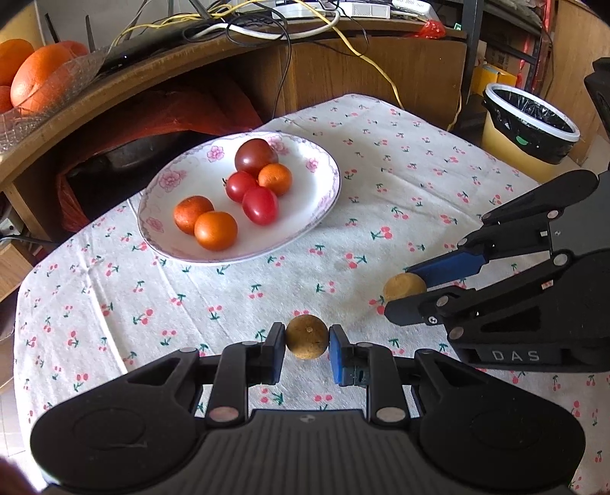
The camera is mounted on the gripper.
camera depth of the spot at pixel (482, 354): 9.5 centimetres
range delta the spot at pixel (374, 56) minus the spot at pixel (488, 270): 15.5 centimetres
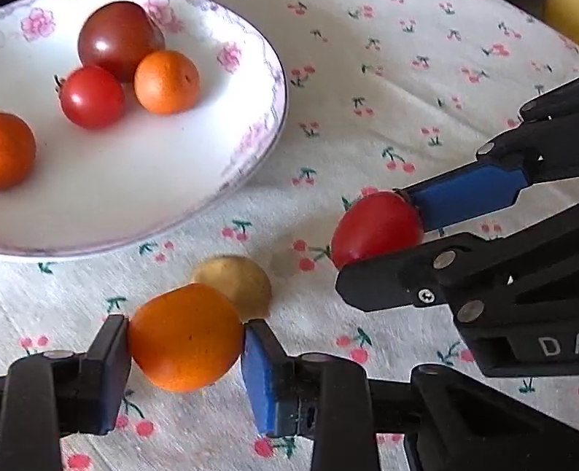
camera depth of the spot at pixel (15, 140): 19.5 centimetres
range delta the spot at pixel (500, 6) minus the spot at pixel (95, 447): 17.8 centimetres
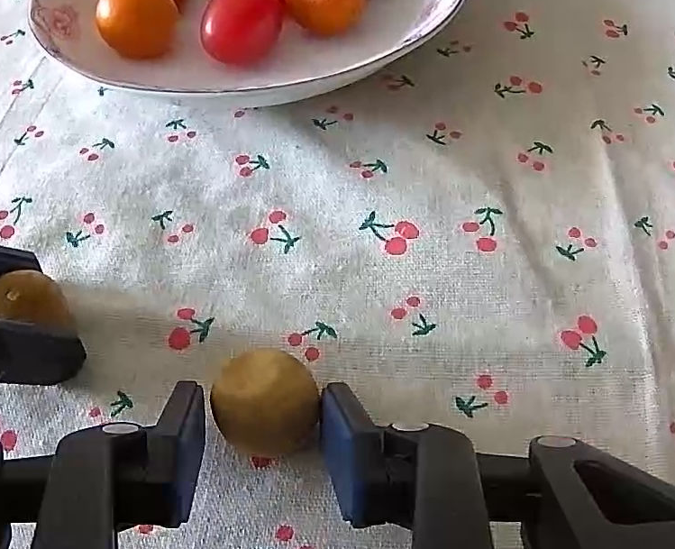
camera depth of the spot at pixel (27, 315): 17.2 centimetres
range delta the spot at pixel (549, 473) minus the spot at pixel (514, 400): -8.7 centimetres
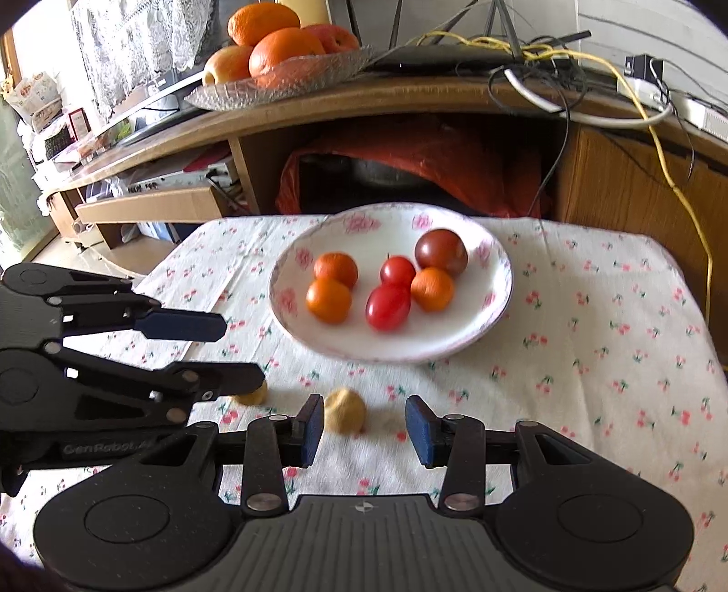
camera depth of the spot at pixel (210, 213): 40.5 centimetres
